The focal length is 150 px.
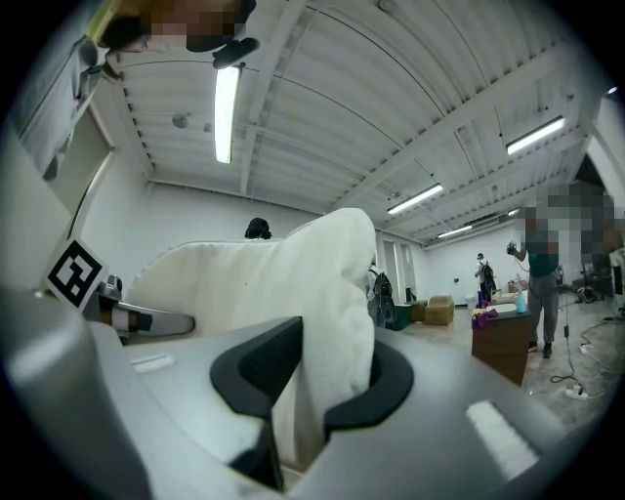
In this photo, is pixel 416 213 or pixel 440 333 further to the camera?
pixel 416 213

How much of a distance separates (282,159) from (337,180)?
963 mm

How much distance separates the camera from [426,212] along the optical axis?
3.008 m

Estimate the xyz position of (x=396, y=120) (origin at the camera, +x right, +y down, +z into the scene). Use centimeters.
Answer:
(94.2, -145.0, 125.3)

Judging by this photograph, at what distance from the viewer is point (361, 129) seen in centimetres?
144.3

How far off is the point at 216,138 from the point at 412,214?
4002 millimetres

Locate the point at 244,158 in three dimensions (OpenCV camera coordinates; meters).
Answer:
(-0.928, -1.157, 1.666)

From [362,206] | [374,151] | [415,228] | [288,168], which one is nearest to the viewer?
[374,151]

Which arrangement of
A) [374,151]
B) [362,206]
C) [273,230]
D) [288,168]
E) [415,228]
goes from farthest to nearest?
[415,228] > [362,206] > [273,230] > [288,168] > [374,151]

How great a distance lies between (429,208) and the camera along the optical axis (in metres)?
2.779

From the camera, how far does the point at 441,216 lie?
325.7cm

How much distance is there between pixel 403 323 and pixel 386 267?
1581 mm

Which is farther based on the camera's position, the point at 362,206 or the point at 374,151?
the point at 362,206

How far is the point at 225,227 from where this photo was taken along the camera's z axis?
2285 mm

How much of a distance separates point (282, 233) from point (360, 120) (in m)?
2.161

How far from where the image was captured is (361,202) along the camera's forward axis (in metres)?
3.014

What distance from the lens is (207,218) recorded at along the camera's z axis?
2170 millimetres

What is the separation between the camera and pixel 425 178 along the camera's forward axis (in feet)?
6.824

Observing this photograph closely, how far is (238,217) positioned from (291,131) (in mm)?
1665

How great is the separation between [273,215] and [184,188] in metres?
1.783

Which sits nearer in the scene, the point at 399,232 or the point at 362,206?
the point at 362,206

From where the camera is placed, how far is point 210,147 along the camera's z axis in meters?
1.579

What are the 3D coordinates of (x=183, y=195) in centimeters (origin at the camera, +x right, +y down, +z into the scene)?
(-234.3, -90.0, 201.9)
